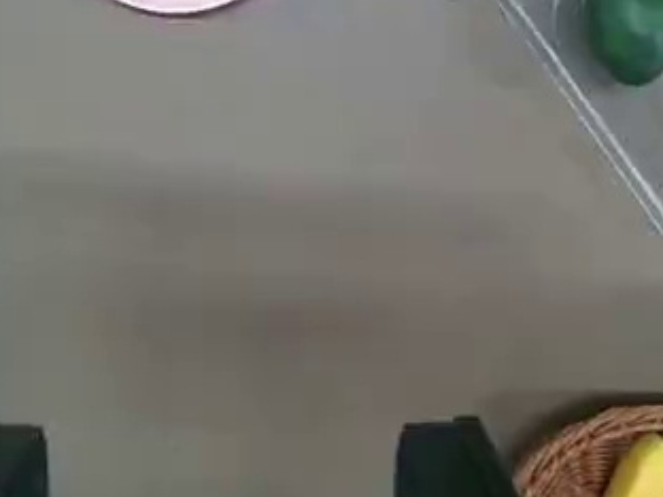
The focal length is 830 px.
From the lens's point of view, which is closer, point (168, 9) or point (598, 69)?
point (168, 9)

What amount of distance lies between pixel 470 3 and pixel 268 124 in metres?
0.175

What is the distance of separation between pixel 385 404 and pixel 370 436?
1.19 inches

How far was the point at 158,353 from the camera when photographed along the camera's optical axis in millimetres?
654

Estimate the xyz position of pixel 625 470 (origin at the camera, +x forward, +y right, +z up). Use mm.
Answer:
(663, 226, -170)

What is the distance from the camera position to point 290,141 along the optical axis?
0.619 meters

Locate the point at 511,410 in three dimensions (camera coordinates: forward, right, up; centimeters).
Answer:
(69.4, 14.5, -13.1)

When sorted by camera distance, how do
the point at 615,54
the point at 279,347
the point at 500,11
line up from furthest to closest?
1. the point at 279,347
2. the point at 500,11
3. the point at 615,54

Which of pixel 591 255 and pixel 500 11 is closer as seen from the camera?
pixel 500 11

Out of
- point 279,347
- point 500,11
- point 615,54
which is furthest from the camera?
point 279,347

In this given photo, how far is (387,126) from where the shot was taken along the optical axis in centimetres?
62.2

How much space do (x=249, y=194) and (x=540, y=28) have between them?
252 millimetres

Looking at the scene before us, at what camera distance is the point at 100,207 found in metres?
0.619

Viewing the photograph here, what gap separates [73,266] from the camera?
0.630m

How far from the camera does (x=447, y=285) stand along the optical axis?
66.0cm

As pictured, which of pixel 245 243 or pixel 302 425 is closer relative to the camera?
pixel 245 243

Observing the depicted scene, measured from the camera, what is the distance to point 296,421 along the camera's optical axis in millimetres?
680

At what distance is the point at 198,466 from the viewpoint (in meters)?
0.683

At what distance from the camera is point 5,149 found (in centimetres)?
60.2

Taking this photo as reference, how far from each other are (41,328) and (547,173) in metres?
0.412

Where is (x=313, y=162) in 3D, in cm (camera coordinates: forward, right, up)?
(62.5, -1.4, 6.6)

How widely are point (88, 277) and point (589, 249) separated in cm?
39.3

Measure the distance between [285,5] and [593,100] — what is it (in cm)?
24.5
